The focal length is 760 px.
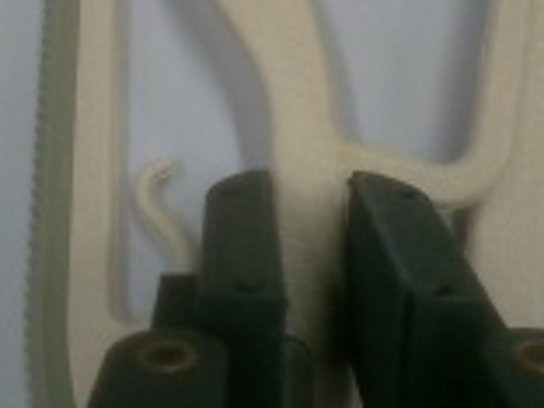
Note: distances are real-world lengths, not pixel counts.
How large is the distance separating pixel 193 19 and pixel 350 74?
0.023 meters

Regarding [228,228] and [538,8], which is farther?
[538,8]

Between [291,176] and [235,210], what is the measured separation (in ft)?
0.033

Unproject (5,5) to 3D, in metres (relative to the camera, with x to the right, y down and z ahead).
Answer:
(-0.037, -0.028, 0.103)

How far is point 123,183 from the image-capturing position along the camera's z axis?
0.316 feet

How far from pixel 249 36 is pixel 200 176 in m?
0.020

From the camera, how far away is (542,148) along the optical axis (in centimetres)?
10.1

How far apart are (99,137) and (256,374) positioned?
0.038m

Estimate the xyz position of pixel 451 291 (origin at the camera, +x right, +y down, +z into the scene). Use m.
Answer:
(0.018, 0.009, 0.077)

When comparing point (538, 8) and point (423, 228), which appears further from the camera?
point (538, 8)

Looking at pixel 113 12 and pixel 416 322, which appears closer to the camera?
pixel 416 322

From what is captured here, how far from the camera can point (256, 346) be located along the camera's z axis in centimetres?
7.5

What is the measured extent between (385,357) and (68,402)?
3.8cm

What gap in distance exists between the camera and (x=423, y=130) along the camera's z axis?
4.03 inches

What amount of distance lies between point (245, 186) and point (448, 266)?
0.090ft

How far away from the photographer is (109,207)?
3.71 inches

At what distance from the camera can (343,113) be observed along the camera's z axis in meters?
0.102

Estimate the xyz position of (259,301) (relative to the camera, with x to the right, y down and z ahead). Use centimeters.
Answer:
(-0.1, 1.0, 7.5)

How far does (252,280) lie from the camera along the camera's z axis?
0.077m

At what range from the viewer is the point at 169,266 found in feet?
0.308

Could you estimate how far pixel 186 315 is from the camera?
0.083 meters
